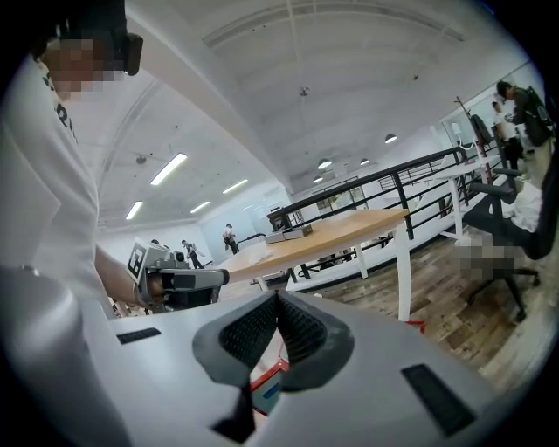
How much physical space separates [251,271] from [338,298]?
1.000 metres

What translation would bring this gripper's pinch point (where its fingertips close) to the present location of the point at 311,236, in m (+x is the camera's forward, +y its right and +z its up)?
(0.664, 0.203, -0.007)

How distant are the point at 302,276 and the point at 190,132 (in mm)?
3856

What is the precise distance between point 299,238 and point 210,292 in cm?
69.3

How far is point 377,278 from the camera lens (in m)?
1.108

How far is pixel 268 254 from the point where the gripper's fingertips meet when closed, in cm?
58.7

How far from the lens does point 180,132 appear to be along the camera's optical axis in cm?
225.2

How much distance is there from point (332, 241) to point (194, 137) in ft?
12.799

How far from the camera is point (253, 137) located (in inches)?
67.55

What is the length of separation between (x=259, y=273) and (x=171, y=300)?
486 millimetres

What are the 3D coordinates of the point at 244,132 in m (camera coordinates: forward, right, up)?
(1.523, -0.447, 1.259)

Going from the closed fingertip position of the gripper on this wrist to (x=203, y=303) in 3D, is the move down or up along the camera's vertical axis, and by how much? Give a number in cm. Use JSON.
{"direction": "down", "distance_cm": 7.4}

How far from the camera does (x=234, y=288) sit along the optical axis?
7.702 feet

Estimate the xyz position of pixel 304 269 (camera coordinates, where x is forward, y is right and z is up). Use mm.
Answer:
(1515, 309, -515)

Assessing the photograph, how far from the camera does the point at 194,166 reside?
3.677m

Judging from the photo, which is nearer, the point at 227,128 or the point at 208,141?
the point at 227,128

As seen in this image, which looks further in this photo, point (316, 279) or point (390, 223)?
point (316, 279)

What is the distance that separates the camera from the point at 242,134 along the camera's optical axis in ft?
5.020

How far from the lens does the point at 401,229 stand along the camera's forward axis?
49.6 cm

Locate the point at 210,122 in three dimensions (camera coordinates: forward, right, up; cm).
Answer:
(245.1, -162.0, 245.8)

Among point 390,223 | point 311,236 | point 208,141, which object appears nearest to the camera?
point 390,223

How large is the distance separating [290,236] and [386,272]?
1151 millimetres

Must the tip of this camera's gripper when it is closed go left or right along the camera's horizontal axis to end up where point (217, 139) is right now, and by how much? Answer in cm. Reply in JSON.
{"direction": "left", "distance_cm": 168.1}

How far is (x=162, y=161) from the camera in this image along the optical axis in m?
2.723

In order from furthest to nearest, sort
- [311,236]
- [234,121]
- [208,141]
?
[208,141] → [234,121] → [311,236]

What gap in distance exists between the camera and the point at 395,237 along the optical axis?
0.526 metres

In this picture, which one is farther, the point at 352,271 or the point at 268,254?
the point at 352,271
